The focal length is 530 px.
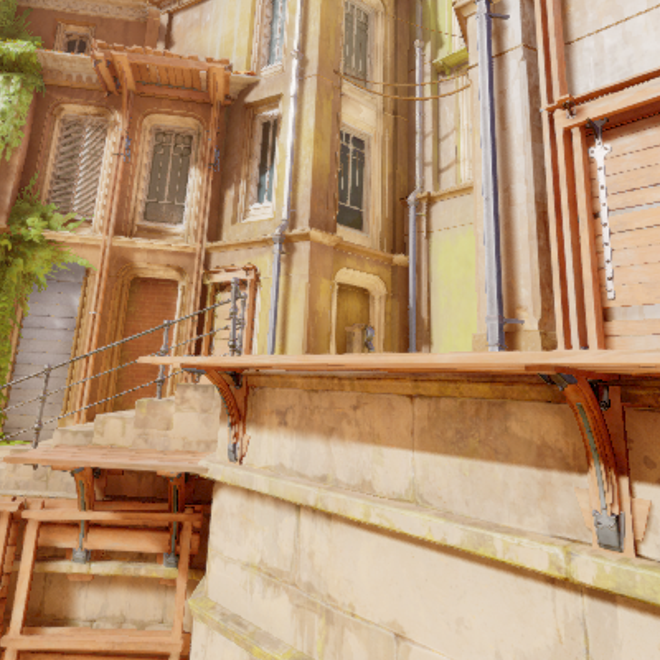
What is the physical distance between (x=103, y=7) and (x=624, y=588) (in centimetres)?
1850

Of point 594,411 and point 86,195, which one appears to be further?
point 86,195

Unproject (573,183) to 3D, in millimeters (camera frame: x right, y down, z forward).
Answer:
(2476, -1528, 5435)

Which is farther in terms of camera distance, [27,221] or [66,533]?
[27,221]

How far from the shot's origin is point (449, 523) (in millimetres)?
3573

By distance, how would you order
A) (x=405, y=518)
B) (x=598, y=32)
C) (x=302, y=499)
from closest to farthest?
(x=405, y=518) → (x=302, y=499) → (x=598, y=32)

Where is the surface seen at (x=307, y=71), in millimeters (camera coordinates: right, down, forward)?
(-538, -6113, 11691)

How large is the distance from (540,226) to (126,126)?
10.6 meters

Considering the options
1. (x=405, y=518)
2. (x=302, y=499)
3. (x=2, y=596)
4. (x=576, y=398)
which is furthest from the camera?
(x=2, y=596)

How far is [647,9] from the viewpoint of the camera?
16.9ft

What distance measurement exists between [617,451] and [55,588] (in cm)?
608

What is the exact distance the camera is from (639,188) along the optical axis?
5106 mm

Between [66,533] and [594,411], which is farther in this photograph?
[66,533]

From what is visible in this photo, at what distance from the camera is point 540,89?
18.2 ft

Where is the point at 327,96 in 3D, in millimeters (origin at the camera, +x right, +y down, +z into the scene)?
(-74, -5499, 11730)

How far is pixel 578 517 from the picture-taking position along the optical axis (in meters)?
3.22

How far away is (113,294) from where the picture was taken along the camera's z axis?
12.0m

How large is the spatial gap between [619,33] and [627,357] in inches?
188

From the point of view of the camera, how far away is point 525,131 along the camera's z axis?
5650 mm

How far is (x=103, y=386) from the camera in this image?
1187 centimetres

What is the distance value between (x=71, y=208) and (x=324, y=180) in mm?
6143

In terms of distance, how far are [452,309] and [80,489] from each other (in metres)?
8.60

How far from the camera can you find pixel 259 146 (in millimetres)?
12867
